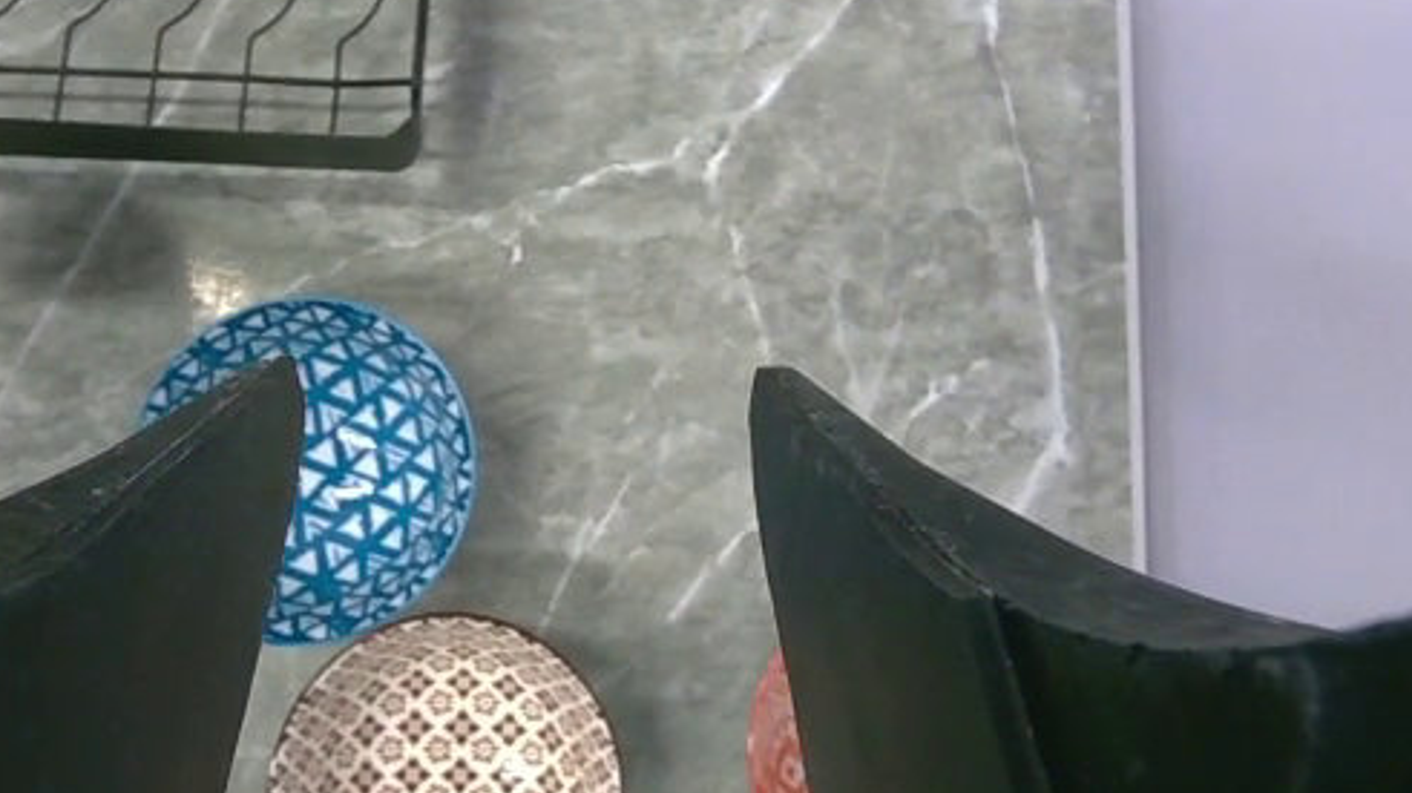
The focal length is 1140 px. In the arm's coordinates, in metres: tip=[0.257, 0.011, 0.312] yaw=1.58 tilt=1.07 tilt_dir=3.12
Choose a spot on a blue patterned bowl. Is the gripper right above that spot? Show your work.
Blue patterned bowl: at (386, 435)
Spot straight below the gripper: (512, 444)
Error right in the picture: about -0.048 m
Error up in the picture: about 0.002 m
Picture right, in the arm's axes = (cos(yaw), sin(yaw)) = (cos(1.58), sin(1.58)) = (-0.009, 1.000)
Picture up, in the arm's axes = (-sin(yaw), cos(yaw)) = (-1.000, -0.009)
Move = error right * picture right + error up * picture up = -0.048 * (-0.009, 1.000) + 0.002 * (-1.000, -0.009) = (-0.002, -0.048) m
New position = tip + move = (0.257, 0.011) + (-0.002, -0.048) = (0.255, -0.037) m
Distance to move = sqrt((-0.002)^2 + (-0.048)^2) = 0.048 m
Lined up (within 0.02 m)? 0.048 >= 0.02, so no
